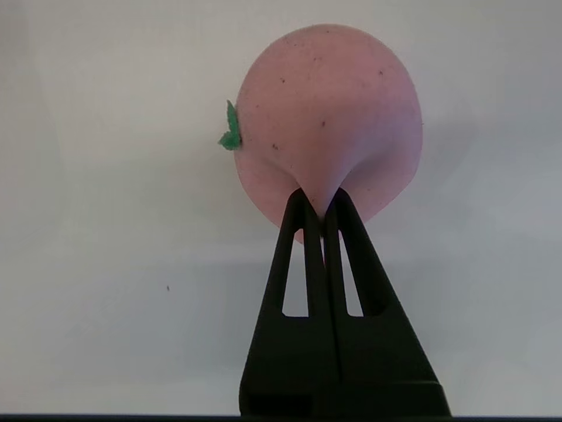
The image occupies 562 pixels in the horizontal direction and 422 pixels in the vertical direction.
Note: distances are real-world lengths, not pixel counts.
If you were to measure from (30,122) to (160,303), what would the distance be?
0.100 metres

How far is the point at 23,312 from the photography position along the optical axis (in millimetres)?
182

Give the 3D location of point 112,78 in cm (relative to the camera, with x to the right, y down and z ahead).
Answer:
(-7.3, -5.8, 16.3)

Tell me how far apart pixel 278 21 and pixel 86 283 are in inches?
5.89

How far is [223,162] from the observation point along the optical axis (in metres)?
0.173

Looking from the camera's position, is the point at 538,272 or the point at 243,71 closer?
the point at 243,71

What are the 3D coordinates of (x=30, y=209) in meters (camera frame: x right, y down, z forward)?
(-0.115, -0.001, 0.173)

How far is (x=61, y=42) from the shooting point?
0.159m

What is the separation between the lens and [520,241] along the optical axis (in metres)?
0.188

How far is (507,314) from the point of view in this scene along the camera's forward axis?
19.5 cm

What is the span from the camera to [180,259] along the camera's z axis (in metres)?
0.181

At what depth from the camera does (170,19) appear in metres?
0.160

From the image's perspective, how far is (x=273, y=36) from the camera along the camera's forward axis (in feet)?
0.536

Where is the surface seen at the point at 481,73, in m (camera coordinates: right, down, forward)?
(0.091, -0.062, 0.171)

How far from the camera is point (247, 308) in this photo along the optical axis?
0.615 ft

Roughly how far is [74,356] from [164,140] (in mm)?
118

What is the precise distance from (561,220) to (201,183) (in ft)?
0.582

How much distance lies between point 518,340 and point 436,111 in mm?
129

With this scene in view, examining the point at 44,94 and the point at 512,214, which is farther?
the point at 512,214

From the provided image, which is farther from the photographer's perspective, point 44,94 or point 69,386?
point 69,386

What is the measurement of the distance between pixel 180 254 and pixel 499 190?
15.7 centimetres
